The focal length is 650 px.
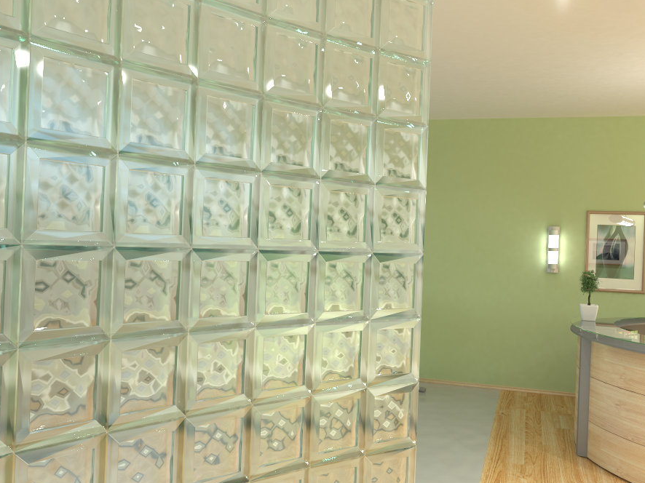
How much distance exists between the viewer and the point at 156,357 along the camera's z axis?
1.49 metres

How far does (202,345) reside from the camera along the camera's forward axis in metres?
1.57

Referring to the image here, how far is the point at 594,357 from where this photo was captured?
554 cm

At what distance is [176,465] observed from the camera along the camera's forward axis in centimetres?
153

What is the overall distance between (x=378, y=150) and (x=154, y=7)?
0.75 m

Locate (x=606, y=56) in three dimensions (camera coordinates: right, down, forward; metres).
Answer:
(2.43, -1.59, 5.46)

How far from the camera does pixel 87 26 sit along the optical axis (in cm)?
135

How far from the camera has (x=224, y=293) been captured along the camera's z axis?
1.62 metres

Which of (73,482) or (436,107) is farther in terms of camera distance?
(436,107)

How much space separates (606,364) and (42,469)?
5026 mm

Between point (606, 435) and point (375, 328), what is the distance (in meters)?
4.27

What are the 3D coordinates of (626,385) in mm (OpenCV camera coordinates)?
(2430, 1150, 5101)

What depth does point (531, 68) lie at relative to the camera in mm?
5943

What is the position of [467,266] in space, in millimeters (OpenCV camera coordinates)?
(1893, 329, 8408)

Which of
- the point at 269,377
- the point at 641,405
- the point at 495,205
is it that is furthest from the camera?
the point at 495,205

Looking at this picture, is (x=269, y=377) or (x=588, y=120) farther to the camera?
(x=588, y=120)

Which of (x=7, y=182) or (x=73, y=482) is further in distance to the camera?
(x=73, y=482)

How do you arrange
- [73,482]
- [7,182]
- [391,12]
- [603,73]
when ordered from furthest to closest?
[603,73], [391,12], [73,482], [7,182]

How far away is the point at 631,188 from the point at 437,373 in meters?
3.37

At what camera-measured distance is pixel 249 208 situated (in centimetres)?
166

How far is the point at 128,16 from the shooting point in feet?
4.63

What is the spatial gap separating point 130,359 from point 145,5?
0.79 meters

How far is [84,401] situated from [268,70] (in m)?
0.91
